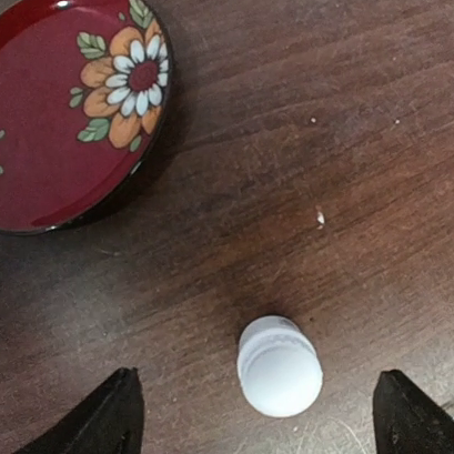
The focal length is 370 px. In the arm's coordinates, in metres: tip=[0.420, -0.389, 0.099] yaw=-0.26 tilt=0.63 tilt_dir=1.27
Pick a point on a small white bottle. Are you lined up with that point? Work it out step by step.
Small white bottle: at (279, 365)
Spot straight below the gripper: (256, 367)
Offset right in the picture ≈ 0.008 m
Offset up in the picture ≈ 0.000 m
Picture right, in the arm's axes = (cos(yaw), sin(yaw)) = (cos(-0.26), sin(-0.26)) = (0.966, -0.257)
Picture up, in the arm's axes = (-sin(yaw), cos(yaw)) = (0.257, 0.966)
Move = offset right × picture right + offset up × picture up = 0.008 × (0.966, -0.257) + 0.000 × (0.257, 0.966) = (0.008, -0.002) m
New position = tip + move = (0.420, -0.389) + (0.008, -0.002) = (0.428, -0.391) m
Length of the move = √(0.008² + (-0.002)²) = 0.008 m
Lined up (within 0.02 m)? 0.008 < 0.02, so yes
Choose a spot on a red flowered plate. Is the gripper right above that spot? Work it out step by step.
Red flowered plate: at (57, 104)
Spot straight below the gripper: (256, 367)
Offset right in the picture ≈ -0.114 m
Offset up in the picture ≈ 0.124 m
Picture right, in the arm's axes = (cos(yaw), sin(yaw)) = (cos(-0.26), sin(-0.26)) = (0.966, -0.257)
Picture up, in the arm's axes = (-sin(yaw), cos(yaw)) = (0.257, 0.966)
Move = offset right × picture right + offset up × picture up = -0.114 × (0.966, -0.257) + 0.124 × (0.257, 0.966) = (-0.078, 0.149) m
New position = tip + move = (0.420, -0.389) + (-0.078, 0.149) = (0.342, -0.240) m
Length of the move = √((-0.078)² + 0.149²) = 0.168 m
Lined up (within 0.02 m)? 0.168 ≥ 0.02, so no
